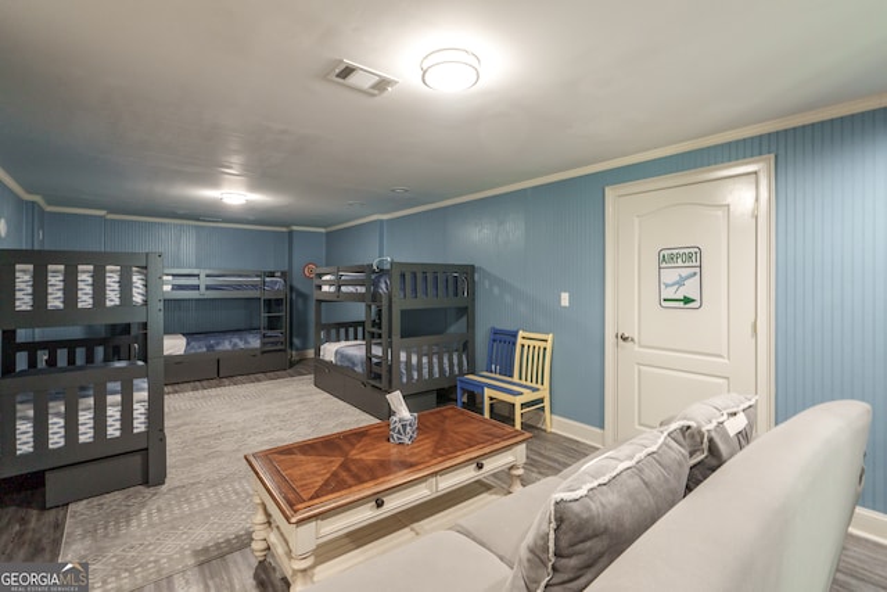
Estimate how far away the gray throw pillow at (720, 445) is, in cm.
131.4
